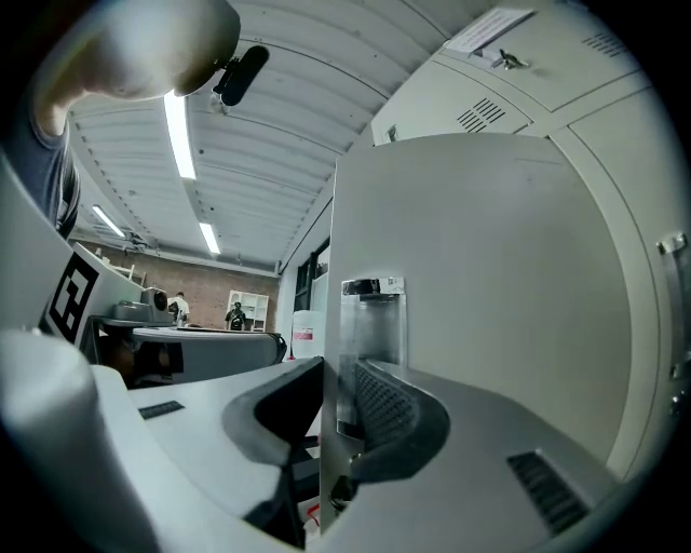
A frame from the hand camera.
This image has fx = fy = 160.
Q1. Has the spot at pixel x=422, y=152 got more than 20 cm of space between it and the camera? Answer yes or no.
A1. no

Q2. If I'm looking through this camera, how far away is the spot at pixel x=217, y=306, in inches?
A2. 138.3 in

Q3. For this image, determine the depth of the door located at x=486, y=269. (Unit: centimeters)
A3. 8.7 cm

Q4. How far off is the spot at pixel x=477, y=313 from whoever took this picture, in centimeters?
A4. 8.4 cm

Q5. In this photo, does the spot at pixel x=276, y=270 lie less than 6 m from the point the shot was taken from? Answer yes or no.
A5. yes

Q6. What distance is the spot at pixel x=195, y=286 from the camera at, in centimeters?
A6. 335.5 cm

